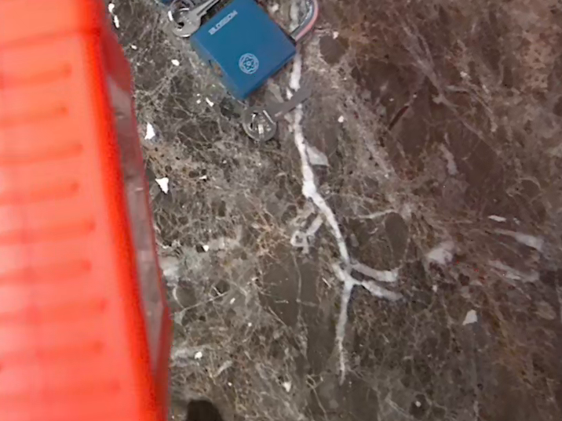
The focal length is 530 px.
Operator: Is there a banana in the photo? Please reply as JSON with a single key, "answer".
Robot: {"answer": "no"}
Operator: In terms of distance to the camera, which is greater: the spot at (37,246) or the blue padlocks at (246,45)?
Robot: The blue padlocks.
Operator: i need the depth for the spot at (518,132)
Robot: About 329mm.
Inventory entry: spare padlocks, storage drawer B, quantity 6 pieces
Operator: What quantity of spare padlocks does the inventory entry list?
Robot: The entry lists 6 pieces.
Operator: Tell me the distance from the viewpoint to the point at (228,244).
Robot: About 289mm.
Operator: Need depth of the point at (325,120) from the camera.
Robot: About 307mm.
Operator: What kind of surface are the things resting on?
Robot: They are on a dark brown, marble-like surface with pale veins.
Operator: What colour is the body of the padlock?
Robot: The padlock's body is blue.
